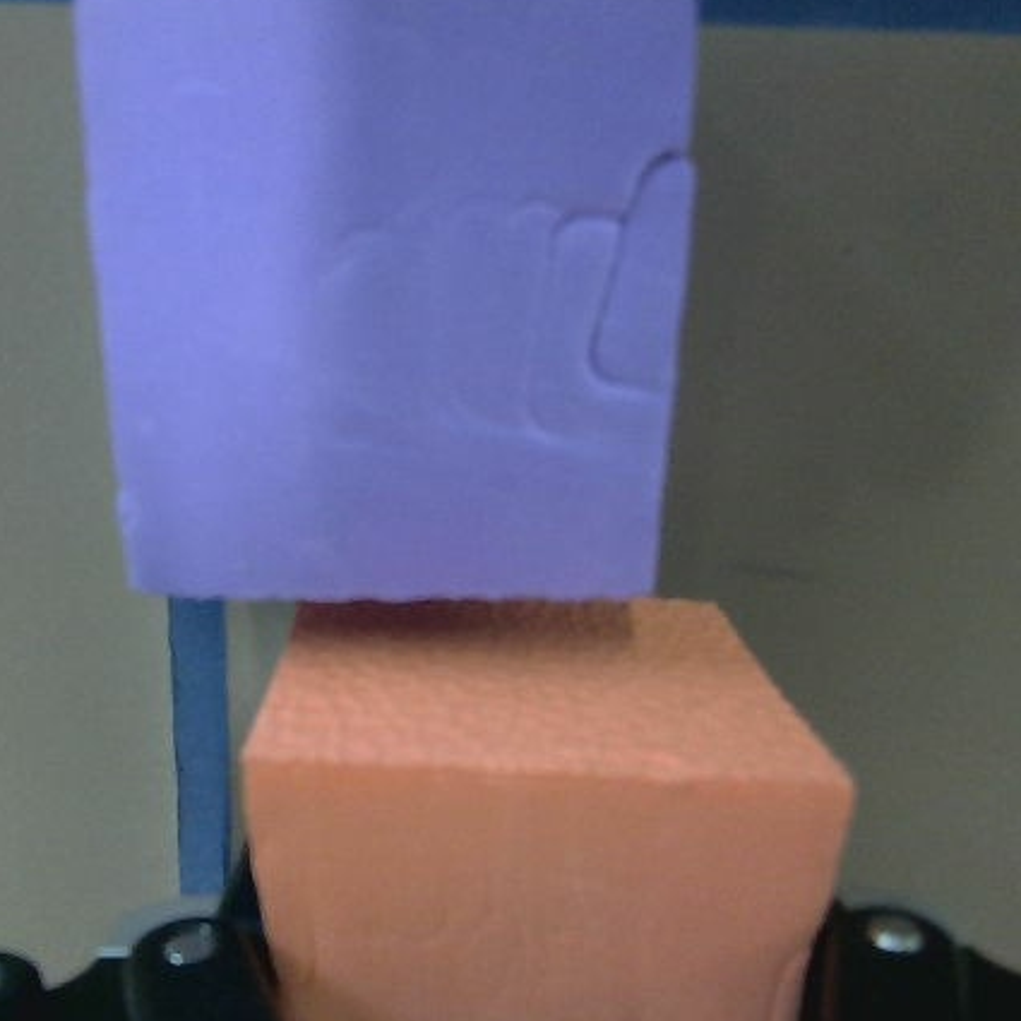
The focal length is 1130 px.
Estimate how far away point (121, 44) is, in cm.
10.6
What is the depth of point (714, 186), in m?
0.168
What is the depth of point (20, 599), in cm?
19.5
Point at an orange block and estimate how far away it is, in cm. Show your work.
Position in the image: (546, 825)
Edges: (255, 868), (834, 868)
Size in pixels = 834 − 255 = 579 px
True size ≈ 5.4 cm
Distance = focal length × true size ÷ size in pixels = 1130 × 5.4 ÷ 579 = 10.5 cm
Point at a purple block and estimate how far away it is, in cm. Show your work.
Position in the image: (392, 210)
Edges: (99, 291), (683, 291)
Size in pixels = 683 − 99 = 584 px
True size ≈ 5.9 cm
Distance = focal length × true size ÷ size in pixels = 1130 × 5.9 ÷ 584 = 11.4 cm
